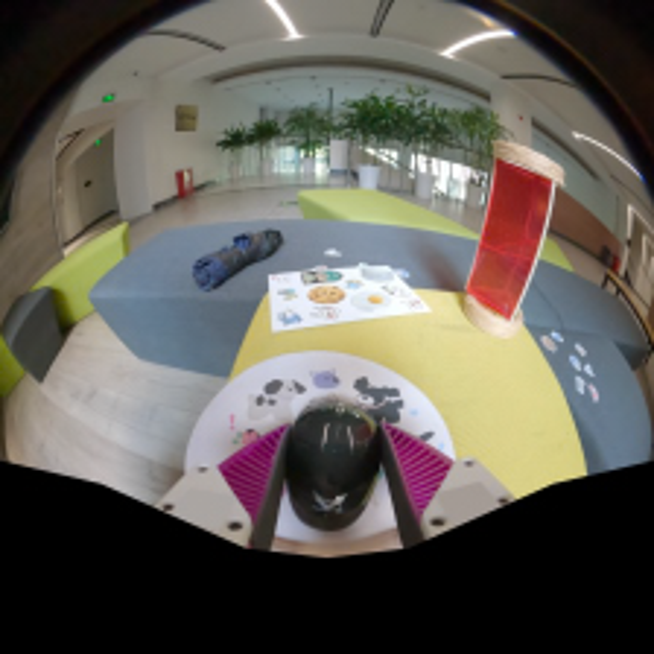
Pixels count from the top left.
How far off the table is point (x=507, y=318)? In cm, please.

Roughly 2.9 cm.

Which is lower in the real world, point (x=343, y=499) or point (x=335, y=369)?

Point (x=335, y=369).

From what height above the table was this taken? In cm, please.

Roughly 18.9 cm.

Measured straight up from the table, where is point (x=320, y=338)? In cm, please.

Roughly 0.0 cm.

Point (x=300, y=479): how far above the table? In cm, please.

Roughly 4.9 cm.

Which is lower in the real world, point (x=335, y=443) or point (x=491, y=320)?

Point (x=491, y=320).

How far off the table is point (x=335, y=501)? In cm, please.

Roughly 4.4 cm.

